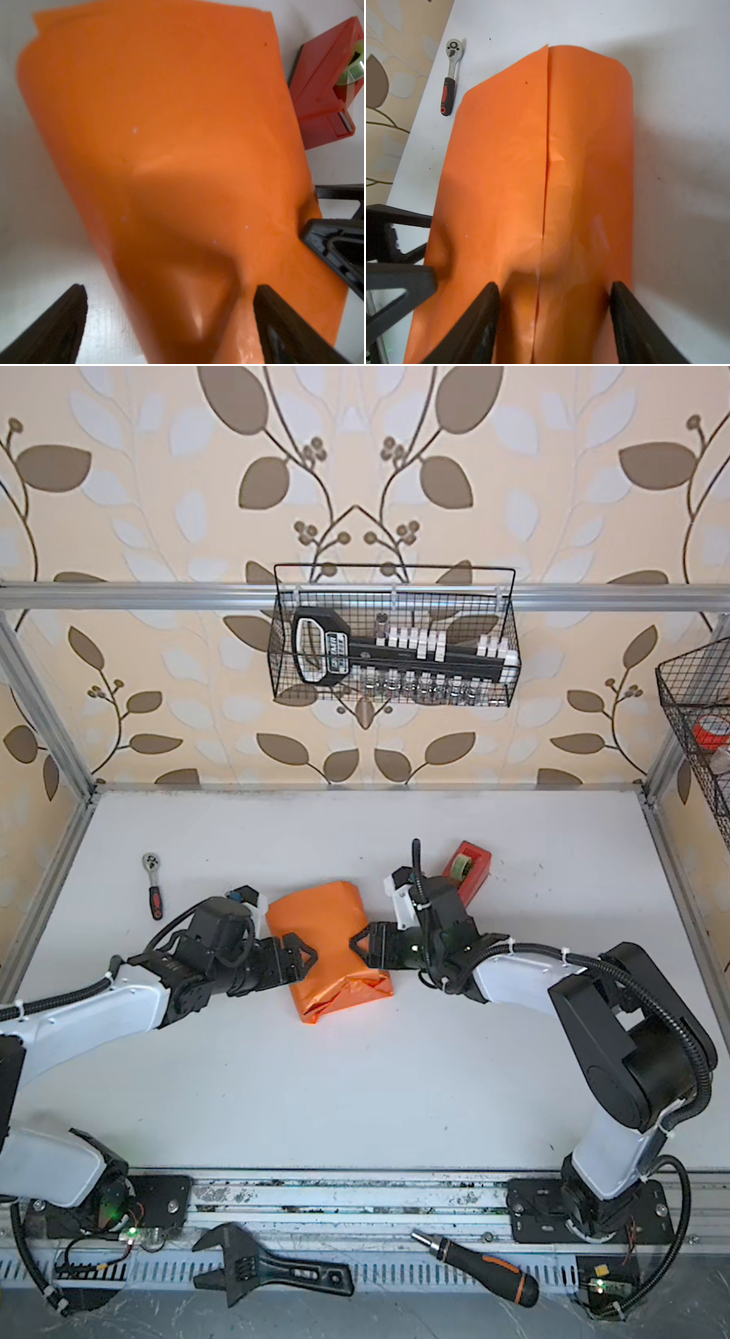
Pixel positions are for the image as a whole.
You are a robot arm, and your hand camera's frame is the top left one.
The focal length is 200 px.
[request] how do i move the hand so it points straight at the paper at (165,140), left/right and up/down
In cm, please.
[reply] 0.2 left / 6.4 up
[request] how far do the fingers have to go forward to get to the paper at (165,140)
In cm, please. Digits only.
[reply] 2.0
